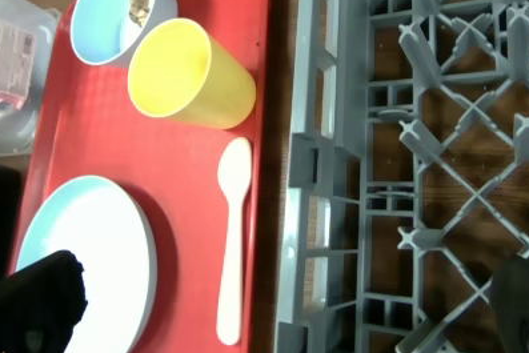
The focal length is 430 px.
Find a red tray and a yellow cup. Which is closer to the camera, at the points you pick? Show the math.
Red tray: pixel (155, 155), depth ≈ 41.0 cm
Yellow cup: pixel (215, 96), depth ≈ 31.3 cm
Comparison: 31.3 < 41.0
Closer: yellow cup
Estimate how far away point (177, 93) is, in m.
0.35
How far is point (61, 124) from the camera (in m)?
0.49
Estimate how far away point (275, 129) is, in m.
0.35
